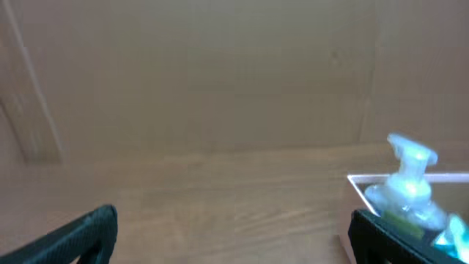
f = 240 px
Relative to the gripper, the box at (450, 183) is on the right.
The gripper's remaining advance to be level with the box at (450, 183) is 0.182 m.
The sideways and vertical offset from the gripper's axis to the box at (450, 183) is 0.286 m right and 0.127 m down.
